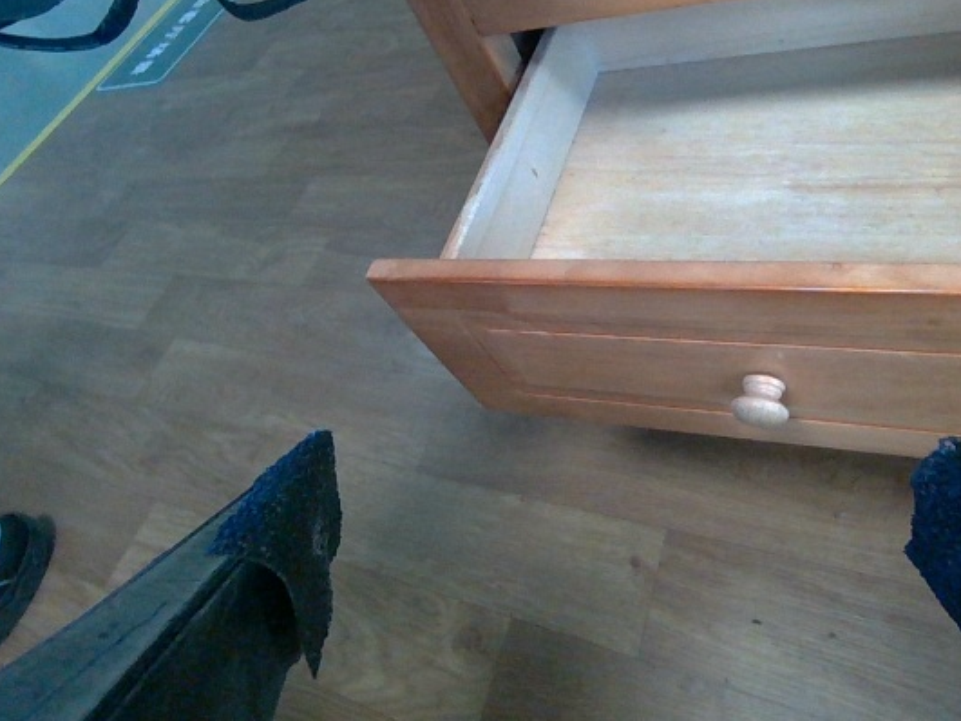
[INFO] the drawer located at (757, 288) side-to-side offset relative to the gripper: 6.6 cm to the right.
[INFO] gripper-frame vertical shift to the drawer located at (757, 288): 6.4 cm down.
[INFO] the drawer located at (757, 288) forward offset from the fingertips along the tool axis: 16.1 cm.
